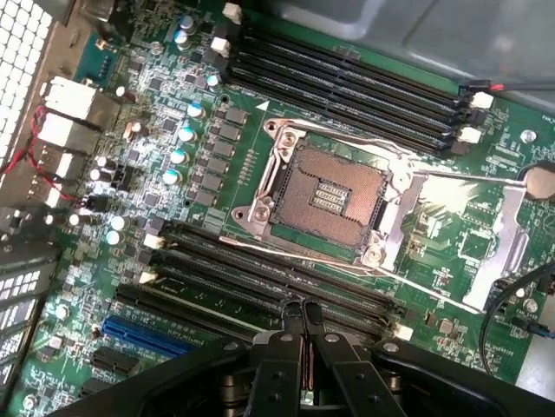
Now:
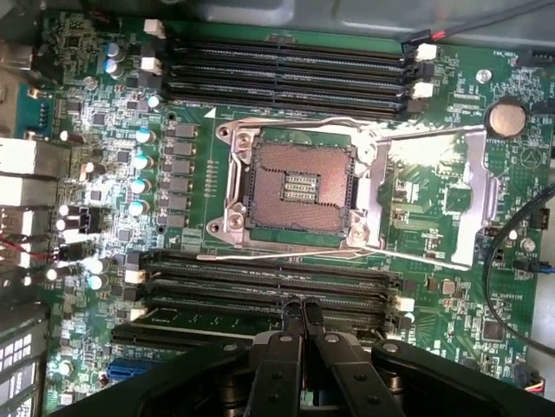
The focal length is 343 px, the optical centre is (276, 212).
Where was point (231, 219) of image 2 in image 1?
[257, 210]
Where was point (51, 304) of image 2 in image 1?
[64, 247]
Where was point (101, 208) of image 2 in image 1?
[135, 168]
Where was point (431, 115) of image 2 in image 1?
[469, 160]
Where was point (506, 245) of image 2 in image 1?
[509, 301]
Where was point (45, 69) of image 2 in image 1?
[118, 25]
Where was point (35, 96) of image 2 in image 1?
[101, 47]
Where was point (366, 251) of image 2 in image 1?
[378, 272]
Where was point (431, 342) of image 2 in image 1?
hidden
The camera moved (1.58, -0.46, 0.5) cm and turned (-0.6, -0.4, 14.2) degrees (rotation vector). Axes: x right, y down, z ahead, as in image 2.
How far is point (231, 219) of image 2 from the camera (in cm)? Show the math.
Match in image 1: (257, 210)
Lens distortion: small
Corrected for the turn = (257, 210) rotated by (0.6, 0.4, -14.2) degrees = (259, 211)
Shift in x = 259 - 231 = 28 px
Pixels from centre = 259 - 276 = -17 px
Depth = (focal length * move right - pixels from centre * move ahead) / shift = (343 * 1.58 - (-17) * 0.5) / 28 = (541.94 - (-8.5)) / 28 = 550.44 / 28 = 19.7 cm
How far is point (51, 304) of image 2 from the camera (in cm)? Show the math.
Match in image 1: (64, 247)
Lens distortion: small
Corrected for the turn = (64, 247) rotated by (0.6, 0.4, -14.2) degrees = (82, 294)
Shift in x = 82 - 51 = 31 px
Pixels from centre = 82 - 276 = -194 px
Depth = (focal length * move right - pixels from centre * move ahead) / shift = (343 * 1.58 - (-194) * 0.5) / 31 = (541.94 - (-97)) / 31 = 638.94 / 31 = 20.6 cm
